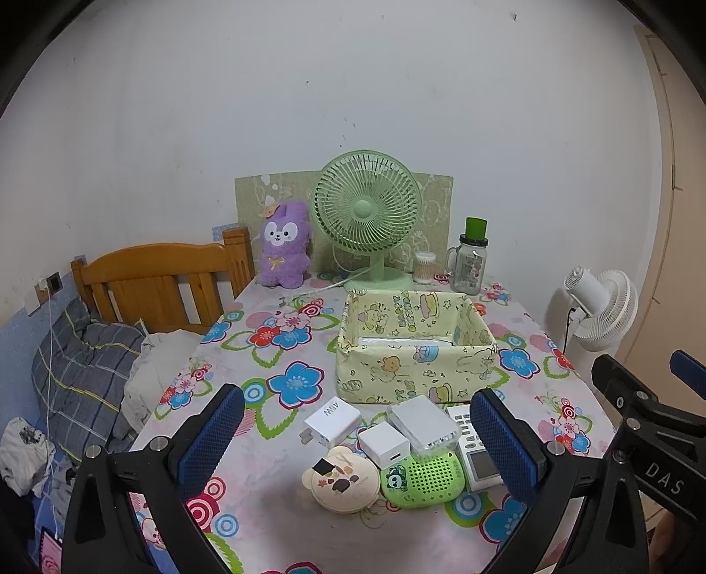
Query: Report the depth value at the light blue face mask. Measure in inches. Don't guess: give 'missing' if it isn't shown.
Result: missing
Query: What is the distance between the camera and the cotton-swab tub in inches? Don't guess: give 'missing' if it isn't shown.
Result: 26.9 inches
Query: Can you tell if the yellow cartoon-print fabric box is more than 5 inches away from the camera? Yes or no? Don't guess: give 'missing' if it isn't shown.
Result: yes
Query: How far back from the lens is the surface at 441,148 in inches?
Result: 23.8 inches
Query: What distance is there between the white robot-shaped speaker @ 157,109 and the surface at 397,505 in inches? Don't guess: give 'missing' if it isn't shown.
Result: missing
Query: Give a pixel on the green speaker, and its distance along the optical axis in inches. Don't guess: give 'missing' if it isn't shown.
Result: 421,478, 9.6 inches
